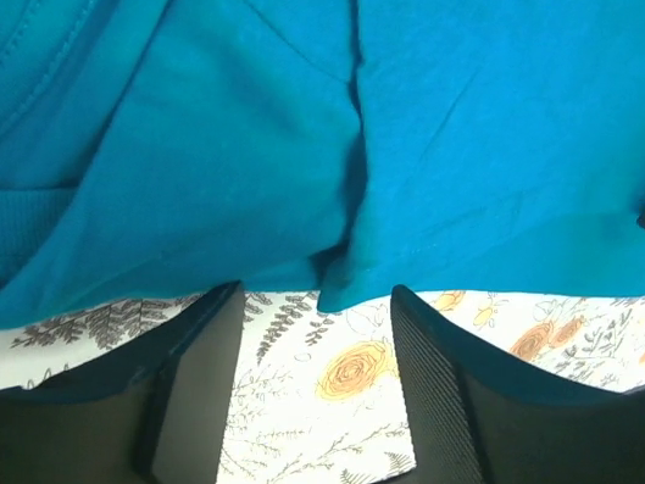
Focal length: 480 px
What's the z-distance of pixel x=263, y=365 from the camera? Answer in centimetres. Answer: 18.6 cm
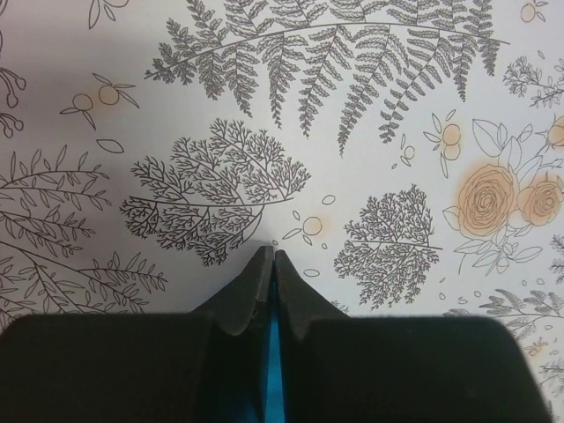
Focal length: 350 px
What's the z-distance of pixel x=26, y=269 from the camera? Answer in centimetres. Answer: 12.6 cm
